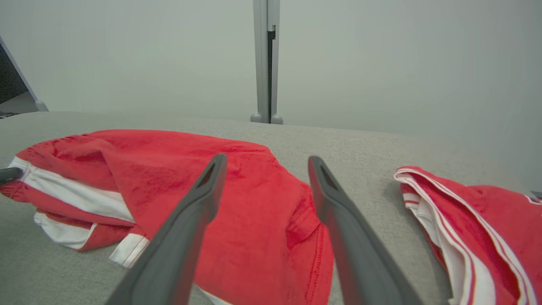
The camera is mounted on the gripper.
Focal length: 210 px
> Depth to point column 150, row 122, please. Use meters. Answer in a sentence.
In this image, the depth of point column 150, row 122 is roughly 0.398 metres.
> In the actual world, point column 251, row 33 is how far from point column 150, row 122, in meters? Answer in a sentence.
From point column 251, row 33 to point column 150, row 122 it is 0.351 metres.
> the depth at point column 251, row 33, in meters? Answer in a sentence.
Point column 251, row 33 lies at roughly 0.551 metres from the camera.
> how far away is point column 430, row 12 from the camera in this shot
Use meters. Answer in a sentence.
Point column 430, row 12 sits 0.453 metres from the camera.
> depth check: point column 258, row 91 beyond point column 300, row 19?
yes
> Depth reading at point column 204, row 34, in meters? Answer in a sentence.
The distance between the lens and point column 204, row 34 is 0.572 metres.
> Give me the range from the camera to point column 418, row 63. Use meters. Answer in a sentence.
Point column 418, row 63 appears at a camera distance of 0.516 metres.
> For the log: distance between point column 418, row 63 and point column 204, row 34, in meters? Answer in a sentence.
The distance of point column 418, row 63 from point column 204, row 34 is about 0.570 metres.
